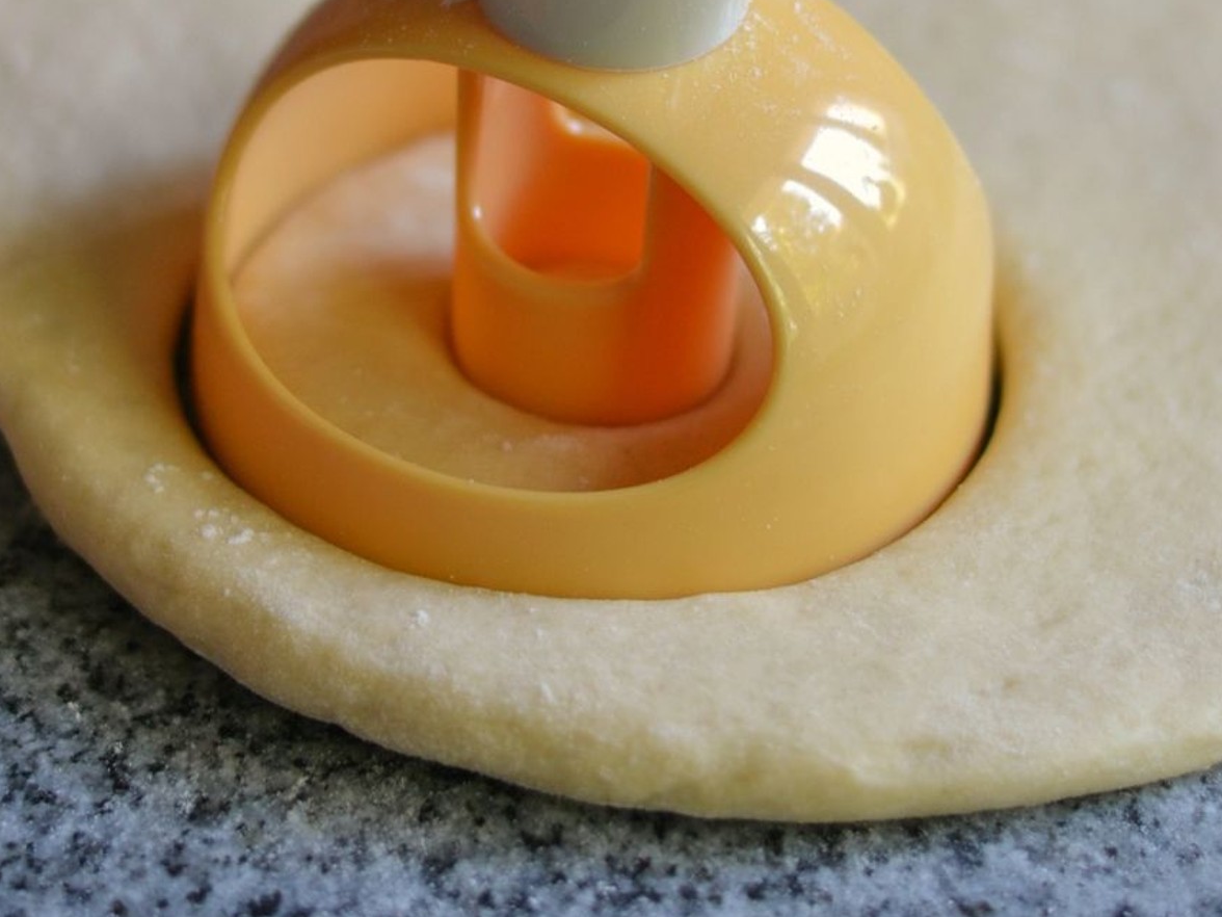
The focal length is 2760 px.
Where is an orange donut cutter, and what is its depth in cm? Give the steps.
Pixel: (623, 288)
Opposite edges: (208, 217), (992, 346)
Apparent span = √((992 - 208)² + (346 - 217)²) = 795 px
Real span ≈ 7.5 cm
Depth = focal length · real span / apparent span = 2760 · 7.5 / 795 = 26.0 cm
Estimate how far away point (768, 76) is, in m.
0.252
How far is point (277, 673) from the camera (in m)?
0.253
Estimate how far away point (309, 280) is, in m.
0.289
